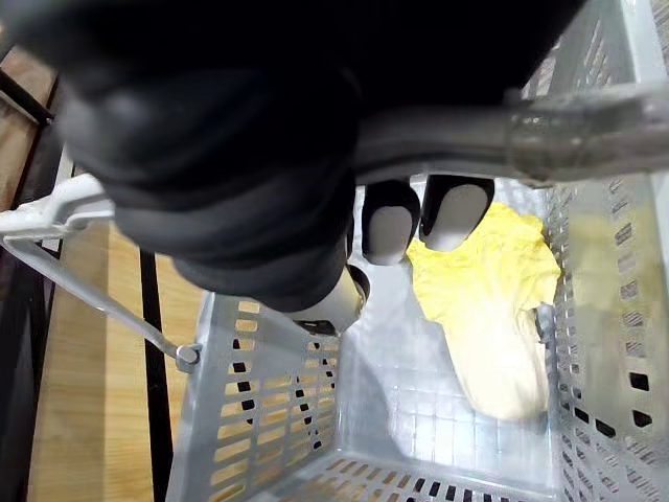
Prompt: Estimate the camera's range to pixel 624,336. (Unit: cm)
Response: around 12.9 cm

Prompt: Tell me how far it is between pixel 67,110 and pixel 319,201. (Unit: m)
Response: around 0.040 m

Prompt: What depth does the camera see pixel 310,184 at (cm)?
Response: around 5.6 cm

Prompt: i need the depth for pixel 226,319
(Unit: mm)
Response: around 213 mm

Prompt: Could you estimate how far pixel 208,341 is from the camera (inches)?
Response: around 7.9 in

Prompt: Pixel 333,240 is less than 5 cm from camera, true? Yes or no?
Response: no

